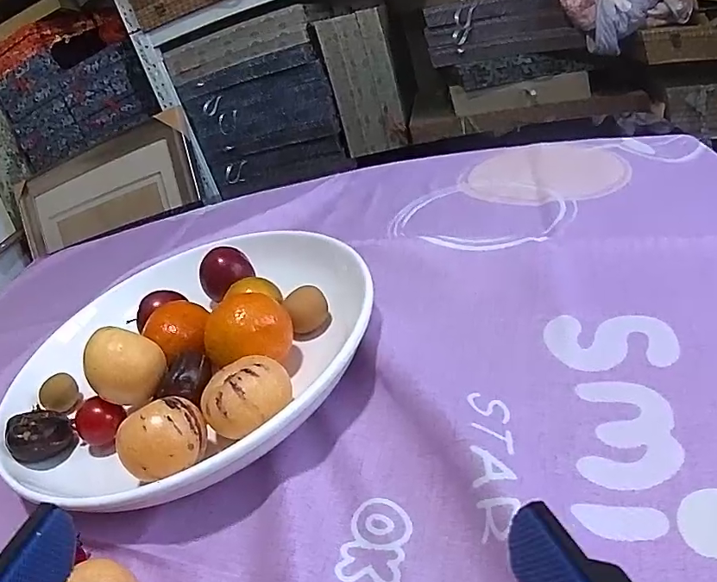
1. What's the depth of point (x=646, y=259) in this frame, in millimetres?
In this image, the depth of point (x=646, y=259) is roughly 307 millimetres.
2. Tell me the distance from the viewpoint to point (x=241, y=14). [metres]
Looking through the camera, point (x=241, y=14) is about 1.221 metres away.
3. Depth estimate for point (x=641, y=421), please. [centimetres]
Point (x=641, y=421) has a depth from the camera of 20.6 centimetres.
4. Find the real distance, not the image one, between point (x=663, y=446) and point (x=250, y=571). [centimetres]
Measured point to point, point (x=663, y=446) and point (x=250, y=571) are 18.2 centimetres apart.
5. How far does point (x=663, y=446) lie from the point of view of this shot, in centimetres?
The distance between the lens and point (x=663, y=446) is 19.2 centimetres.
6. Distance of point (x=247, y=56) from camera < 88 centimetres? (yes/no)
no
